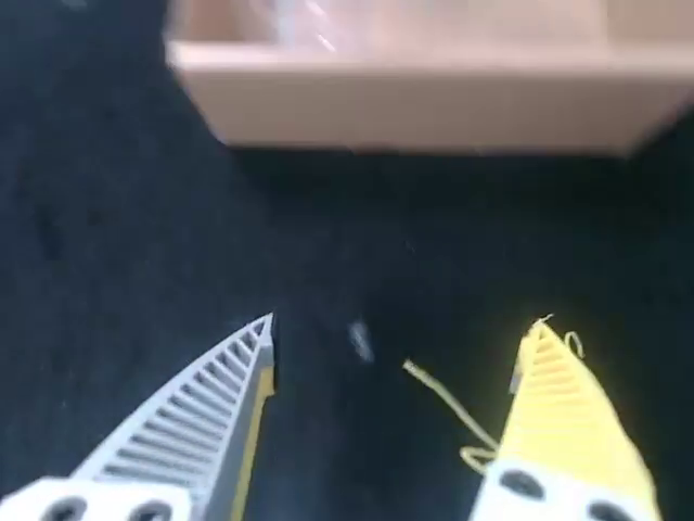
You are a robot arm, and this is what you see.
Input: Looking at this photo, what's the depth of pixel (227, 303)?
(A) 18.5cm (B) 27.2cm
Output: (A) 18.5cm
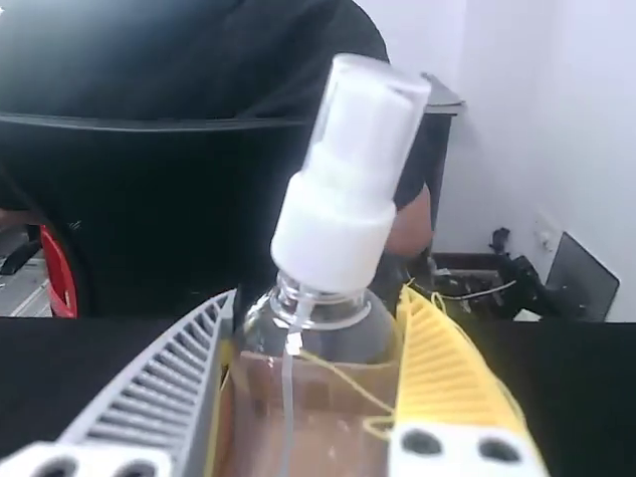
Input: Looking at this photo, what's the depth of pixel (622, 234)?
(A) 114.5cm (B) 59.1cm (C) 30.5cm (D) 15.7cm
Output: (A) 114.5cm
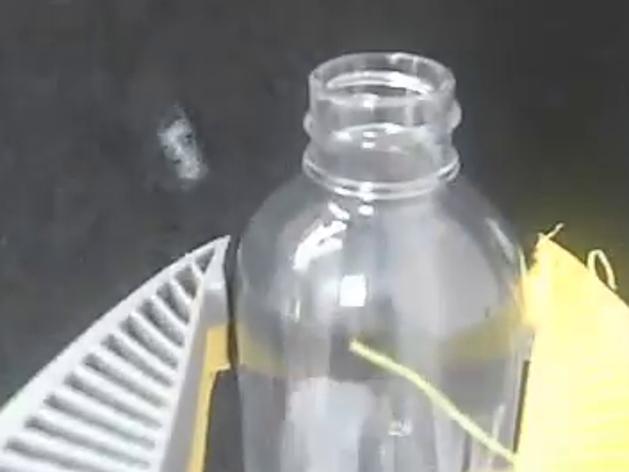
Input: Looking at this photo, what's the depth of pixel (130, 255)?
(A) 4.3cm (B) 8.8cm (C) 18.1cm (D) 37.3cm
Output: (C) 18.1cm
